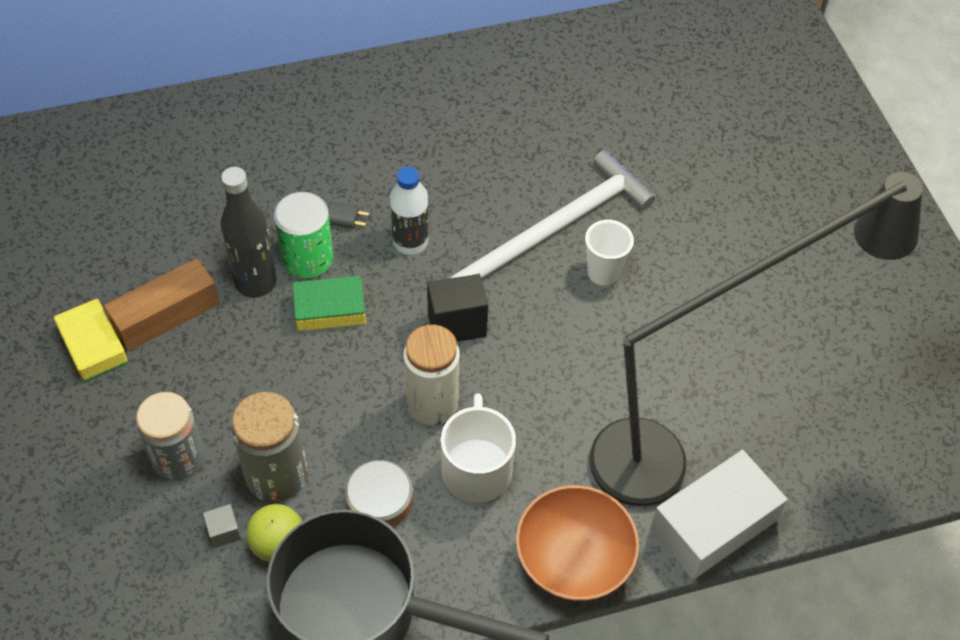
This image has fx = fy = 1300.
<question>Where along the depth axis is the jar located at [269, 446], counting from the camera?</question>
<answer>1.54 m</answer>
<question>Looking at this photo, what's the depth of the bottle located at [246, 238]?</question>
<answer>1.72 m</answer>
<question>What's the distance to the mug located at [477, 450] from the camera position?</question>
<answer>1.71 m</answer>
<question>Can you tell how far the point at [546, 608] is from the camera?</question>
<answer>1.59 m</answer>
